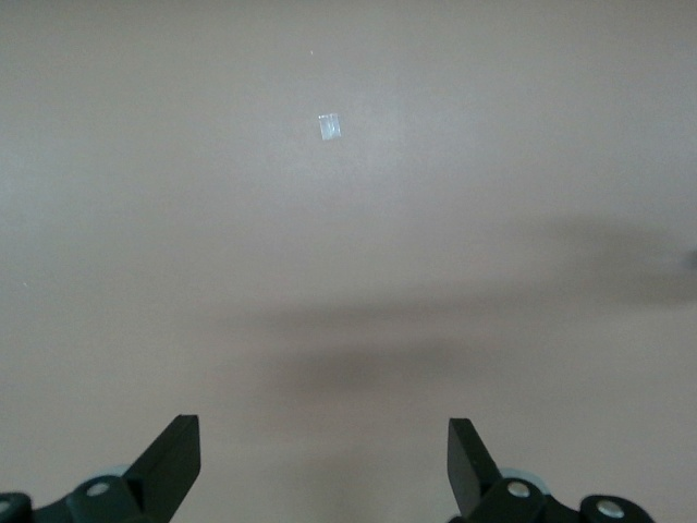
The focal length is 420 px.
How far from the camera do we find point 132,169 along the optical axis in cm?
55.9

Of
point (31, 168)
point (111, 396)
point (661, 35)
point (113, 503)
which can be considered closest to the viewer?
point (113, 503)

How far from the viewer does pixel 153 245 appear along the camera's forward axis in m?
0.575

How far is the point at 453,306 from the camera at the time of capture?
0.572 m

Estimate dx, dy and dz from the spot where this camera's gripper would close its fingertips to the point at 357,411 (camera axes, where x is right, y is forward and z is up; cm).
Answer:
(1.9, 43.6, -14.4)

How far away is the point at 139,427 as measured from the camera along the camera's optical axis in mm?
621

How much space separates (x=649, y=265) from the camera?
55.2 cm

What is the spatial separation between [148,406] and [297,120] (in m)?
0.461

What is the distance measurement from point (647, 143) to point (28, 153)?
2.639 feet

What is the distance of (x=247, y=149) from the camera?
0.549 m

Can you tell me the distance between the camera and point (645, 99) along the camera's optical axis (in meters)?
0.518

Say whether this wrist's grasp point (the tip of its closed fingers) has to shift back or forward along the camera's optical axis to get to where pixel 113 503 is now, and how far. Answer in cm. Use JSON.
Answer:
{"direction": "back", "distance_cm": 6.6}

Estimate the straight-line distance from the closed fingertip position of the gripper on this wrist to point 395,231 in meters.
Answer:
0.416

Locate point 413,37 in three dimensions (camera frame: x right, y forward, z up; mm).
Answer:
(76, 517, 282)

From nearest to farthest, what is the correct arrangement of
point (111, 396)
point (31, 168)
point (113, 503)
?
point (113, 503) < point (31, 168) < point (111, 396)

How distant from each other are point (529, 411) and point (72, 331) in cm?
66.1

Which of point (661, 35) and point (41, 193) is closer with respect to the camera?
point (661, 35)

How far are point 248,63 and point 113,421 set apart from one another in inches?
21.35

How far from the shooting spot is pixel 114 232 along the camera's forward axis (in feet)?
1.883

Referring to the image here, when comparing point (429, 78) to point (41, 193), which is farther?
point (41, 193)

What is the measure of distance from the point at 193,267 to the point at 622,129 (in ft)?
1.924

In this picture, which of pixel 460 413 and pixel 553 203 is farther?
pixel 460 413

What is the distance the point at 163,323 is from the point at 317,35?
43.5cm

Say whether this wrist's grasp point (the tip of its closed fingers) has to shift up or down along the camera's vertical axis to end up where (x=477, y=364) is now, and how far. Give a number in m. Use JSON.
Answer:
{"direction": "down", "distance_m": 0.074}

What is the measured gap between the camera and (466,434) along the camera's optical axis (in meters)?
0.135

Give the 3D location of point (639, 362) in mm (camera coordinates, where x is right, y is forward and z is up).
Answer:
(394, 572, -131)

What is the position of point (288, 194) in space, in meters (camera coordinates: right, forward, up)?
(-0.084, 0.557, 0.095)
